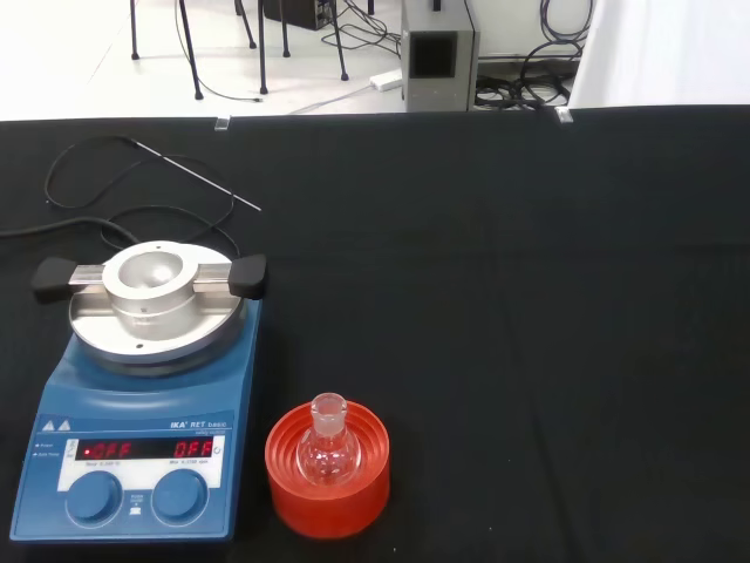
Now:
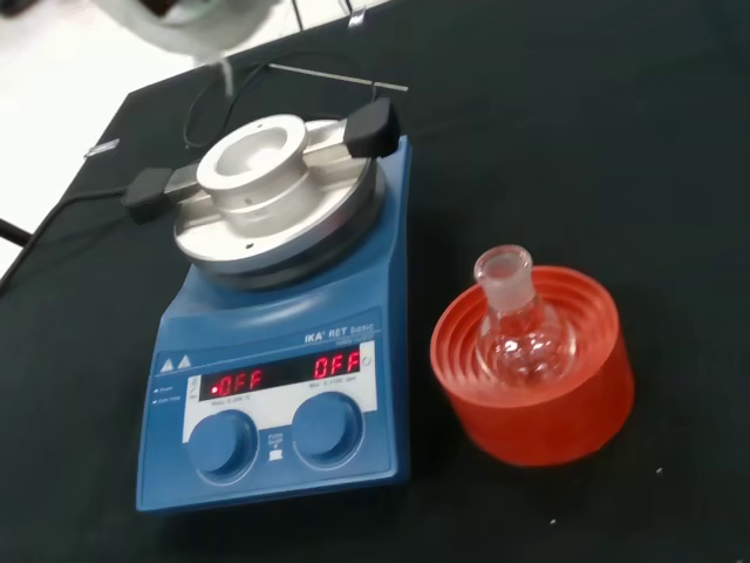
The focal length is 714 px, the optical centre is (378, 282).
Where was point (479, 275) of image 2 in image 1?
[313, 407]
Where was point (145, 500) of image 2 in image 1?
[18, 531]
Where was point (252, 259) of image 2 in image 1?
[139, 356]
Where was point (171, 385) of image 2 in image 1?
[51, 443]
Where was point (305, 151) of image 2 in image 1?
[195, 281]
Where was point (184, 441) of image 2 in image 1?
[59, 490]
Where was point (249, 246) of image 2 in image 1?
[138, 346]
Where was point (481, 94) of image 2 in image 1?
[318, 234]
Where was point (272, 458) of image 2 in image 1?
[132, 512]
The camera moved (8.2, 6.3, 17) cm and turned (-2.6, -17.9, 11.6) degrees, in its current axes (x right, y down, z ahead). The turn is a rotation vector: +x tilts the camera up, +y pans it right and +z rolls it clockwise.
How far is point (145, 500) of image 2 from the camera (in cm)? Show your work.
Match in image 1: (18, 531)
Lens distortion: small
Without the rotation = (18, 531) rotated by (2.6, 17.9, -11.6) degrees = (315, 514)
Disparity in x = 315 - 145 = 170 px
Pixels from centre = 315 - 378 = -63 px
Depth = (focal length · move right - pixels from centre · move ahead) / disparity = (714 · 8.2 - (-63) · 17) / 170 = (5854.8 - (-1071)) / 170 = 6925.8 / 170 = 40.7 cm
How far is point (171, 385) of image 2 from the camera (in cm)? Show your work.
Match in image 1: (51, 443)
Lens distortion: small
Without the rotation = (51, 443) rotated by (2.6, 17.9, -11.6) degrees = (326, 434)
Disparity in x = 326 - 171 = 155 px
Pixels from centre = 326 - 378 = -52 px
Depth = (focal length · move right - pixels from centre · move ahead) / disparity = (714 · 8.2 - (-52) · 17) / 155 = (5854.8 - (-884)) / 155 = 6738.8 / 155 = 43.5 cm
